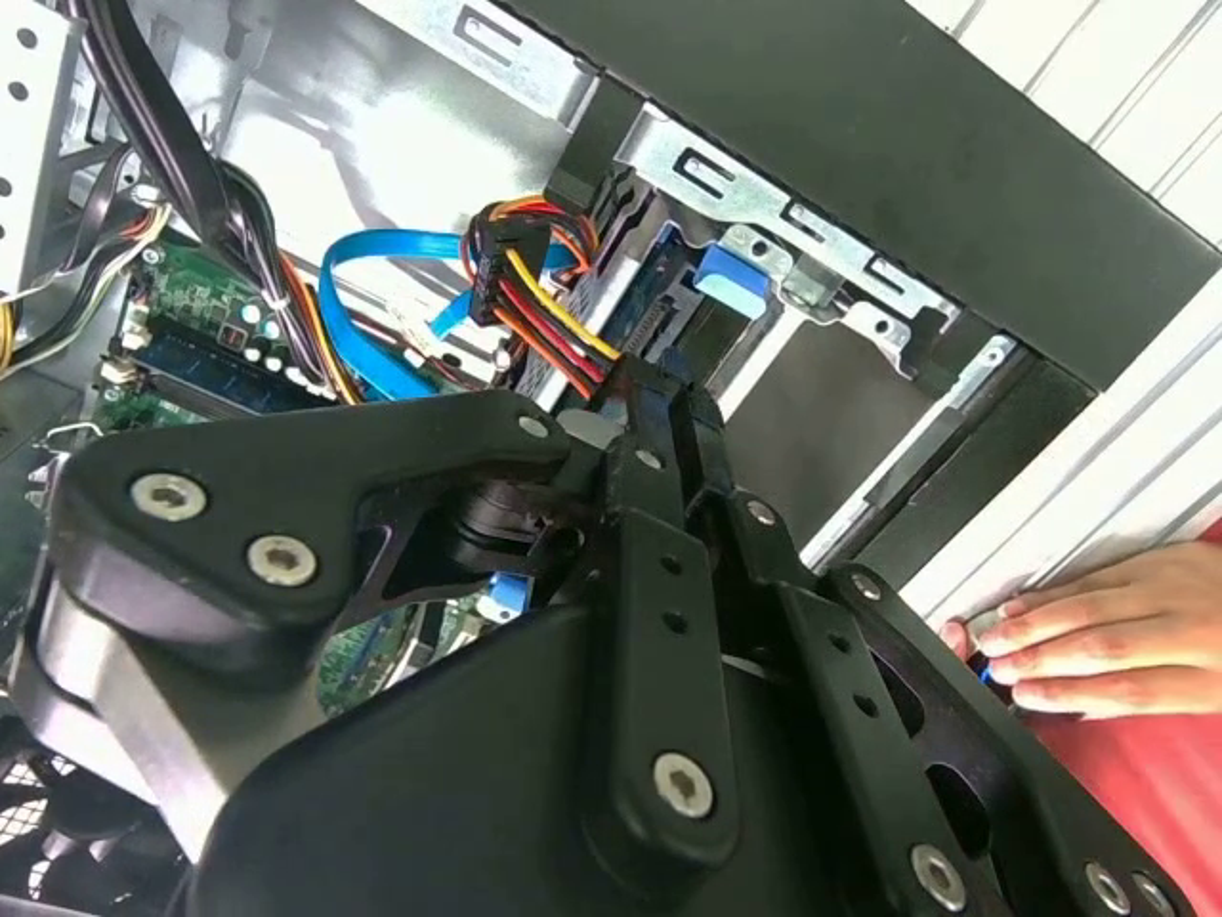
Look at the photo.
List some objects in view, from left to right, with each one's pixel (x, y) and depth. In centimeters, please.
1. black computer fan: [69, 837]; 32.5 cm
2. green motherboard: [182, 287]; 31.5 cm
3. black power connector: [529, 237]; 16.9 cm

